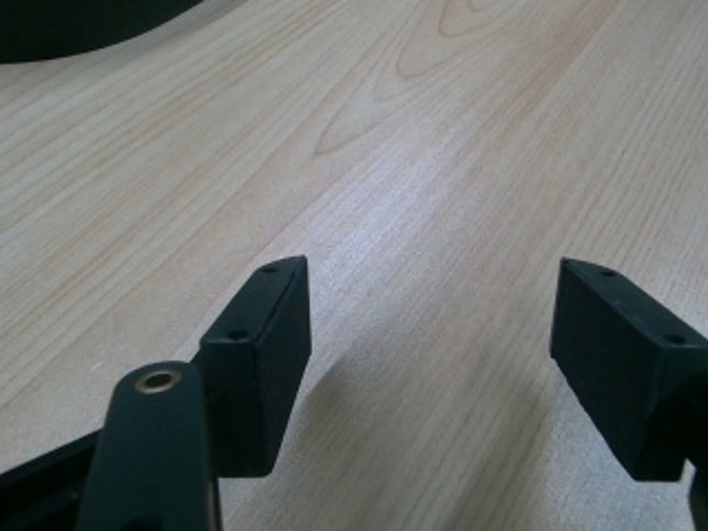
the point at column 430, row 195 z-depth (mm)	142
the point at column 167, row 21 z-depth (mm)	193
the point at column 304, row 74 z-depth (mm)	174
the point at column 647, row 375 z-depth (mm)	65
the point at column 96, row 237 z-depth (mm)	140
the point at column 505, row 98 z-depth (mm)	162
